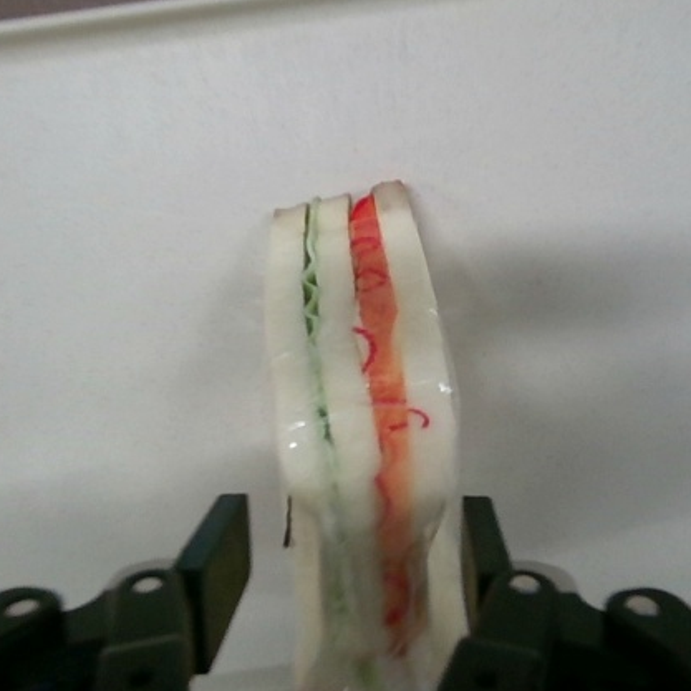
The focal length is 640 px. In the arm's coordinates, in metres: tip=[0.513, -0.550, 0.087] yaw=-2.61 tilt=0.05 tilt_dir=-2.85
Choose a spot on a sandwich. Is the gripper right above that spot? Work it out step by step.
Sandwich: pixel (365, 461)
Going straight down, the gripper lands at: (357, 524)
Offset right in the image ≈ 0.003 m
Offset up in the image ≈ 0.018 m
Image right, in the arm's axes = (cos(yaw), sin(yaw)) = (cos(-2.61), sin(-2.61)) = (-0.862, -0.507)
Image up, in the arm's axes = (-sin(yaw), cos(yaw)) = (0.507, -0.862)
Move = offset right × image right + offset up × image up = 0.003 × (-0.862, -0.507) + 0.018 × (0.507, -0.862) = (0.007, -0.017) m
New position = tip + move = (0.513, -0.550) + (0.007, -0.017) = (0.520, -0.567) m
Distance to move = √(0.007² + (-0.017)²) = 0.018 m
Lined up (within 0.02 m)? 0.018 < 0.02, so yes
